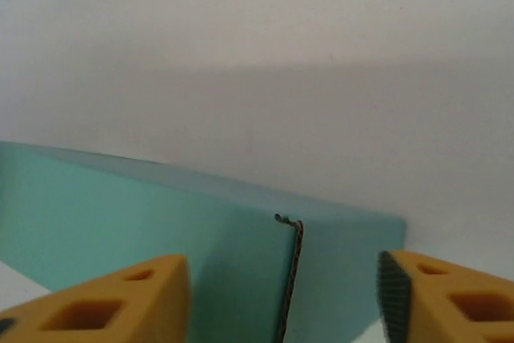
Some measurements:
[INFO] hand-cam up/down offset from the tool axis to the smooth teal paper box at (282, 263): Up by 0.007 meters
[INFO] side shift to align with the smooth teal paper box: Left by 0.002 meters
